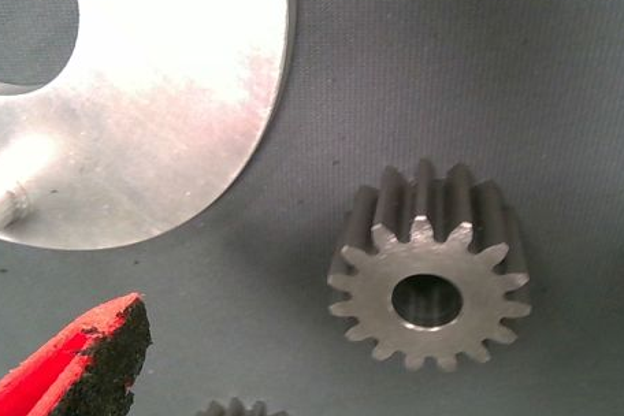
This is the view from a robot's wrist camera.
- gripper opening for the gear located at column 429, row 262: 4.0 cm.
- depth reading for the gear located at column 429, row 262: 10.5 cm.
